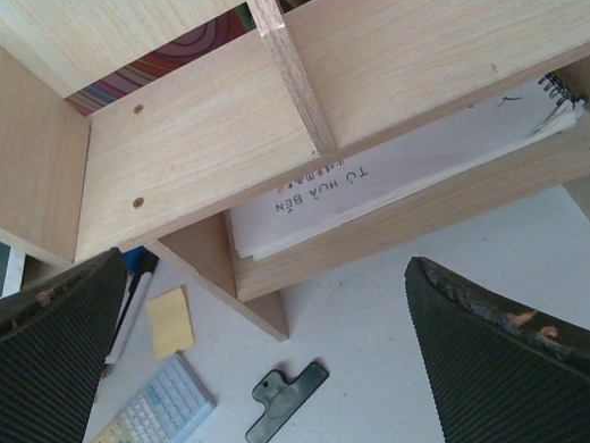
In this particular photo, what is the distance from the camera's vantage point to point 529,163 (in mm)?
347

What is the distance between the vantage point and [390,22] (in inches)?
11.46

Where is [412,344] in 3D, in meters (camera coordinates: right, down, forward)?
(0.111, 0.117, 0.436)

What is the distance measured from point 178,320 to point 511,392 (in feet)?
1.601

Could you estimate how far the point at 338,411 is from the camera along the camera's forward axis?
16.88 inches

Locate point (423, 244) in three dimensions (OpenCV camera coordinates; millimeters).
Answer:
(134, 24, 479)

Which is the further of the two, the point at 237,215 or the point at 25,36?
the point at 237,215

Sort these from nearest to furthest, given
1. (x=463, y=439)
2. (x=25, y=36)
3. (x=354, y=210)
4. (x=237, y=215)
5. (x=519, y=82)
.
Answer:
(x=463, y=439) → (x=519, y=82) → (x=25, y=36) → (x=354, y=210) → (x=237, y=215)

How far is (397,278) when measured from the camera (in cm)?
47.2

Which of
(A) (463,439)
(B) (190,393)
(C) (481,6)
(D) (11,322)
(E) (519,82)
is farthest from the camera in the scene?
(B) (190,393)

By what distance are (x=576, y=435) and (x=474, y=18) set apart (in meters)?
0.256

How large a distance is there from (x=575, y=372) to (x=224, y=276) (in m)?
0.315

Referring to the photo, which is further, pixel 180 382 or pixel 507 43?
pixel 180 382

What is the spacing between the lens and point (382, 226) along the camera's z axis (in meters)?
0.364

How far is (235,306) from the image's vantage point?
389 millimetres

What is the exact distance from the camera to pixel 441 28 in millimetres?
272

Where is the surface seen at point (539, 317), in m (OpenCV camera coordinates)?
(0.051, 0.020, 0.096)

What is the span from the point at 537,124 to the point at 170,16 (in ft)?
0.915

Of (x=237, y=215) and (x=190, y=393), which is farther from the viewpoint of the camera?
(x=190, y=393)

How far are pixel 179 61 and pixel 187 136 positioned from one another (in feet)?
1.599

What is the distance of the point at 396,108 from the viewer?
0.836 feet

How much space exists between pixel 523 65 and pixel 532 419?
21.1cm

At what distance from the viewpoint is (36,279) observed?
288 millimetres
